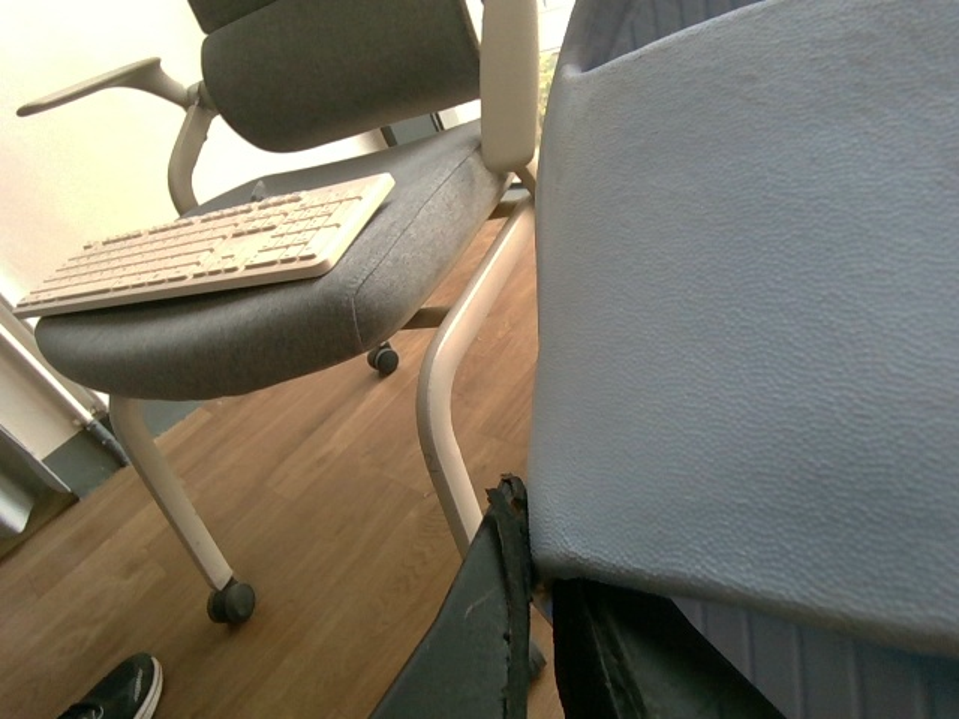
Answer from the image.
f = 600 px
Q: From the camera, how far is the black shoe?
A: 75.8 cm.
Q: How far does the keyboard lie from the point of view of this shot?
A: 54.2 cm.
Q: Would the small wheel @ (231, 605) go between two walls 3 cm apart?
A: No.
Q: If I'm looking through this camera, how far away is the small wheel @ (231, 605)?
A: 84.1 cm.
